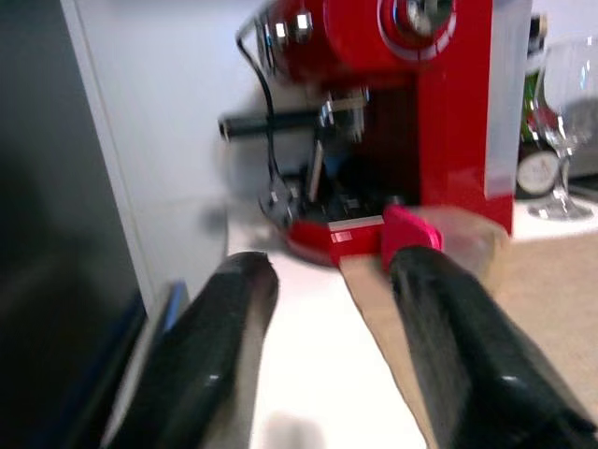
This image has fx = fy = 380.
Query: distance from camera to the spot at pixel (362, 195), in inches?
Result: 19.2 inches
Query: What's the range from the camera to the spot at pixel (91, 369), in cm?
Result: 35.2 centimetres
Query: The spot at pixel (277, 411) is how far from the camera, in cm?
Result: 21.5 centimetres
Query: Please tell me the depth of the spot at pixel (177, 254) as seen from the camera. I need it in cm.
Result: 61.4 centimetres
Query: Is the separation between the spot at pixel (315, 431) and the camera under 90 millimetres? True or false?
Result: false
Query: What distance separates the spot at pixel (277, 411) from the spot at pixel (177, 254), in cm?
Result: 44.7 centimetres
